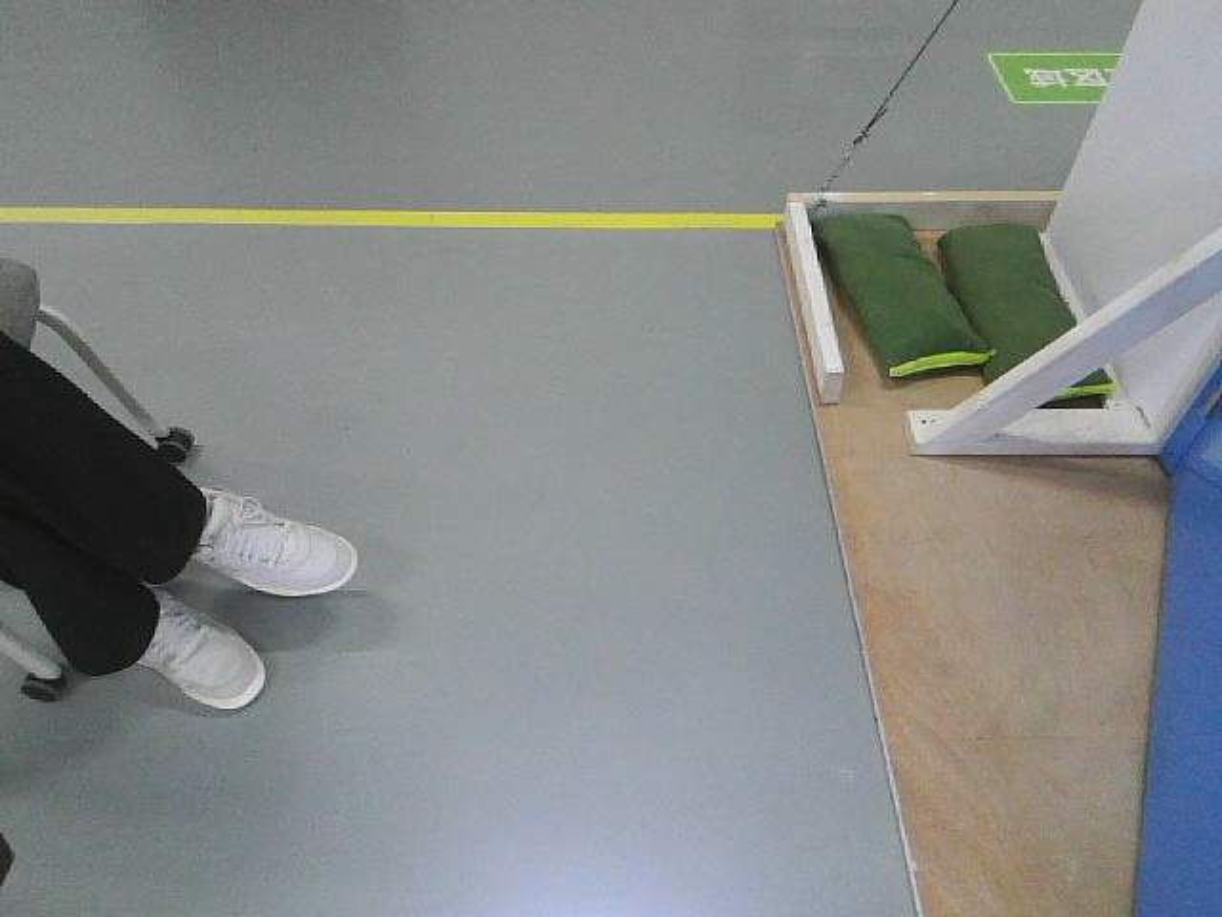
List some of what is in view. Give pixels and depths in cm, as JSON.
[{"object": "wooden platform base", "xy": [1012, 597], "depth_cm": 147.4}, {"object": "grey office chair", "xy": [23, 318], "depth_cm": 128.5}]
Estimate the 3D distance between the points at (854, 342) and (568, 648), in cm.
83.8
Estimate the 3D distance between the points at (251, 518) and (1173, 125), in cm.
155.4
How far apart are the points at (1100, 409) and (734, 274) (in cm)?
74.1
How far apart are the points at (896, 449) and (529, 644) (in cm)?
72.8
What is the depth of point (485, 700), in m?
1.379
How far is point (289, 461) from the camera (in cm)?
167.8
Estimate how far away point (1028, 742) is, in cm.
130.9
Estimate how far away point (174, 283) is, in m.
2.009
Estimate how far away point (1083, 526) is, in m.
1.540
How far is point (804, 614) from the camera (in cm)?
146.0
